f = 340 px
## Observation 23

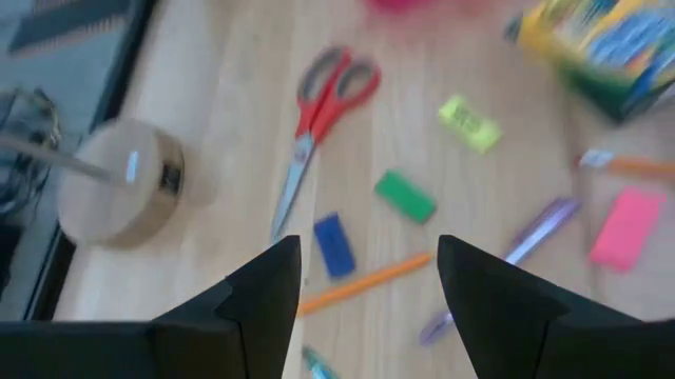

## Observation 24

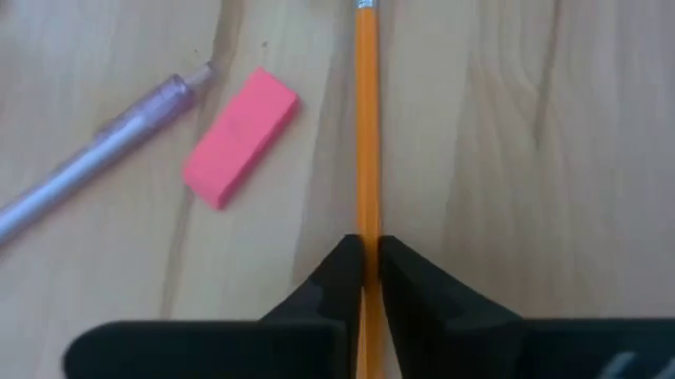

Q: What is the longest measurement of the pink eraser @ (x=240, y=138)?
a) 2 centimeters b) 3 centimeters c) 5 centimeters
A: c
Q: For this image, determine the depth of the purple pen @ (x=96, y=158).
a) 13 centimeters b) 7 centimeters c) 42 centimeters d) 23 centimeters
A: a
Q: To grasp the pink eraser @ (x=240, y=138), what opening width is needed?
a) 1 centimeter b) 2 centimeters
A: b
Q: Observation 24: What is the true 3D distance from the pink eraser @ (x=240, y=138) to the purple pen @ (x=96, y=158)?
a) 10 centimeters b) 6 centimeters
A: b
